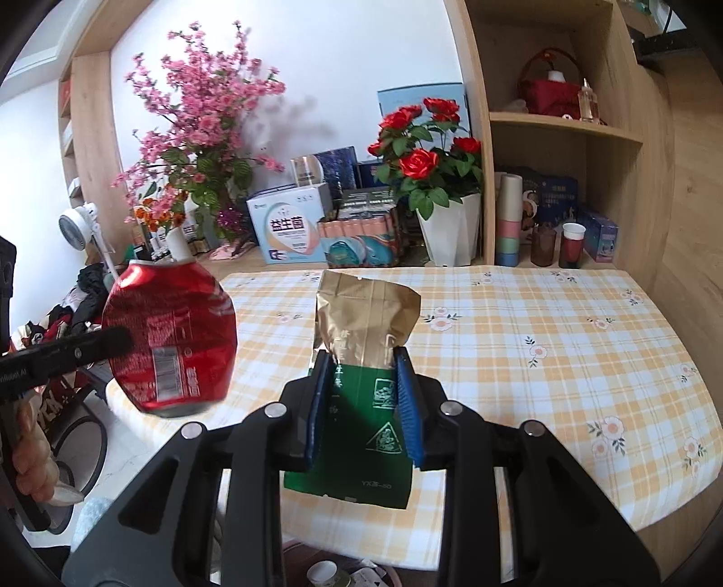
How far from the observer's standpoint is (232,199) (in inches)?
43.12

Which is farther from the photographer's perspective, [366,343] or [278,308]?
[278,308]

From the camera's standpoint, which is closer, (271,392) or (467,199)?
(271,392)

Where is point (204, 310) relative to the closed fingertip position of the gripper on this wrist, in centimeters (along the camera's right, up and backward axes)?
(-10.3, 2.3, -3.0)

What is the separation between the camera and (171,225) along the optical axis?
41.05 inches

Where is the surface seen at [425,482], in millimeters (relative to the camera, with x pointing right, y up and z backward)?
(69, -207, -242)

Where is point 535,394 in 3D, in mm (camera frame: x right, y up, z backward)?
(233, -141, -303)

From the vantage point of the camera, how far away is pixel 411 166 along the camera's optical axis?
510mm

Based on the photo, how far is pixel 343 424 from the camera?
0.324 feet

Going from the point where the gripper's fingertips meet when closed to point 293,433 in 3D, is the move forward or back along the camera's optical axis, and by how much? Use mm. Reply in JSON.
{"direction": "back", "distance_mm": 58}

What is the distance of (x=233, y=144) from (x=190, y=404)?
3.498 feet

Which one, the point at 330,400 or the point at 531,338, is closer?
the point at 330,400

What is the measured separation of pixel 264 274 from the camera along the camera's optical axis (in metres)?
0.794

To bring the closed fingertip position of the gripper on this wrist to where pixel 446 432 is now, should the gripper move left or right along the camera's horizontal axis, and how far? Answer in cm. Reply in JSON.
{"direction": "right", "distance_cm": 2.4}

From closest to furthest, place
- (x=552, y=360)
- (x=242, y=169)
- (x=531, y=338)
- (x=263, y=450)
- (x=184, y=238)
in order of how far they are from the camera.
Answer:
(x=263, y=450) < (x=552, y=360) < (x=531, y=338) < (x=242, y=169) < (x=184, y=238)

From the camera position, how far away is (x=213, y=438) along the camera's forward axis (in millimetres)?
66

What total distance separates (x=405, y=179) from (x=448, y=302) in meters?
0.286

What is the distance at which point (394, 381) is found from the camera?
0.107 m

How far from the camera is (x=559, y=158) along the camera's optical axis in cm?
66.9

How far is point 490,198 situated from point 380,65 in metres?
0.638

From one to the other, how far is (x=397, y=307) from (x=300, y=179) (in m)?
0.850

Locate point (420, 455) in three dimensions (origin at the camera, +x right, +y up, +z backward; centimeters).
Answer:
(1.6, -4.6, -6.6)

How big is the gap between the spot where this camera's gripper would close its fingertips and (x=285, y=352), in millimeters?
377

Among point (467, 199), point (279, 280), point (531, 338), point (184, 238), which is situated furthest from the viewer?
point (184, 238)

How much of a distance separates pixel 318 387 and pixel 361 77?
102.6 centimetres

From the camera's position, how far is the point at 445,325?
18.34 inches

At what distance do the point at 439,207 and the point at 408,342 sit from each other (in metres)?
0.325
